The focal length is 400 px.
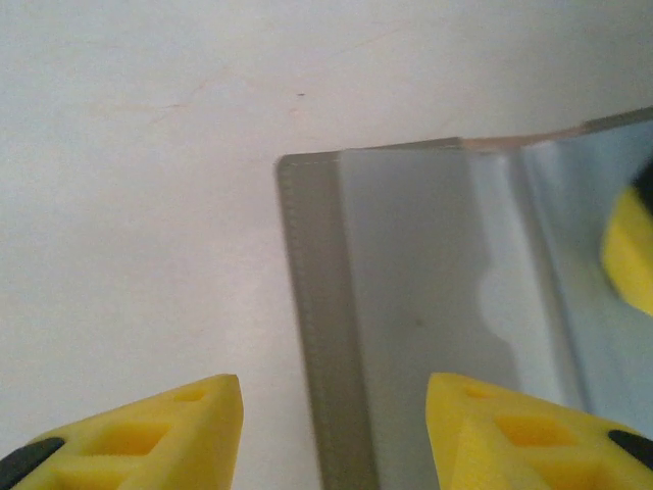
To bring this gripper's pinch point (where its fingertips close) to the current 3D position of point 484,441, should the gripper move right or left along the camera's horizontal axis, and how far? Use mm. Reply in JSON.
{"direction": "right", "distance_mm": 23}

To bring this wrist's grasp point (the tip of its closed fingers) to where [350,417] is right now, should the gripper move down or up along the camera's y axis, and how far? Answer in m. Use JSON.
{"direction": "down", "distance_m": 0.023}

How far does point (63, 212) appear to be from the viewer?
173 mm

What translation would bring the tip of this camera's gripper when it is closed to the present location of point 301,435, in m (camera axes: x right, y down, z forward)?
(-0.010, 0.030, 0.043)

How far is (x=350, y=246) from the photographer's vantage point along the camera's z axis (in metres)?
0.143

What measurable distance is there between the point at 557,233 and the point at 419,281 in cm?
4.5

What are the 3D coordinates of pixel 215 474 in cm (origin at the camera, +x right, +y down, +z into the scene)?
(-2.1, 4.3, 7.5)

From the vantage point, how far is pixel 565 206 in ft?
0.413

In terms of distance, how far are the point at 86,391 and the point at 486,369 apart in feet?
0.492

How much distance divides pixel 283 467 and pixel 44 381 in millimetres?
106

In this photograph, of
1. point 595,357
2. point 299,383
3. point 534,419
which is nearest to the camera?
point 534,419

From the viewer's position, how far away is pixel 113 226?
166 mm

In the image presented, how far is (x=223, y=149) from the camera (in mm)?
160

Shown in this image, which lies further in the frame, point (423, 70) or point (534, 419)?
point (423, 70)

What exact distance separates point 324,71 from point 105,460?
14.3cm

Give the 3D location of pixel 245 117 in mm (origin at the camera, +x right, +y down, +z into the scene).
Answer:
(-33, -51, 161)

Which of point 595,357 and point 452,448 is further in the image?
point 595,357

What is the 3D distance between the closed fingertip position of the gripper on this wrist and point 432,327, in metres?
0.050

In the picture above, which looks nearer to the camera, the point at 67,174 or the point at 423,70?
the point at 423,70

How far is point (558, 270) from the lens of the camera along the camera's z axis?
123 millimetres

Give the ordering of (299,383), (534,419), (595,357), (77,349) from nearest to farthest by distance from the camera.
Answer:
1. (534,419)
2. (595,357)
3. (299,383)
4. (77,349)

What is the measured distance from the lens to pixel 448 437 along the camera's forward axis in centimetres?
7.8

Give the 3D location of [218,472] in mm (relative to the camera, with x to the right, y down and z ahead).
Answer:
(-21, 44, 77)

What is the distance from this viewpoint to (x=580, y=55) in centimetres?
13.6

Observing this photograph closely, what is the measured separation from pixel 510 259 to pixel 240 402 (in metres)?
0.092

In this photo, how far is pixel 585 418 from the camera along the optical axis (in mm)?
67

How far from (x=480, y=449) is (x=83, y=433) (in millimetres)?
64
